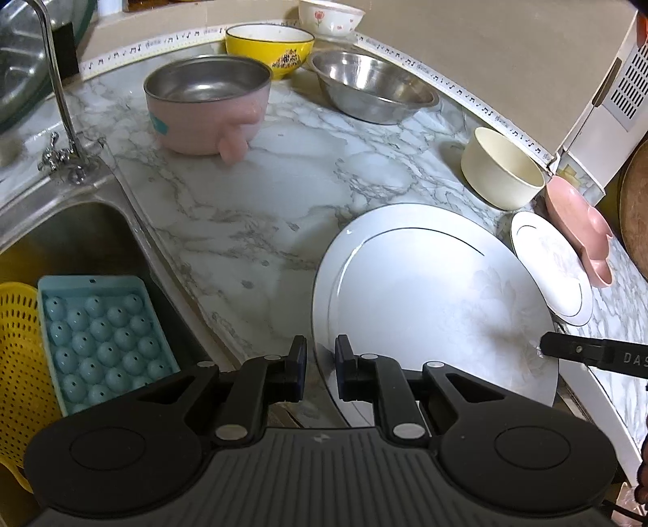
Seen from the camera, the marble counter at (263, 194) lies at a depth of 0.25 m.
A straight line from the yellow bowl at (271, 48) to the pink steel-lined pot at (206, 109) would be 0.19 m long.
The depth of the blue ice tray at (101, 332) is 0.25 m.
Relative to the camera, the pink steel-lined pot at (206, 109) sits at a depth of 0.20 m.
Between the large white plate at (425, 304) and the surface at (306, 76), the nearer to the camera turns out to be the large white plate at (425, 304).
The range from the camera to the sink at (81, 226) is 0.25 m.
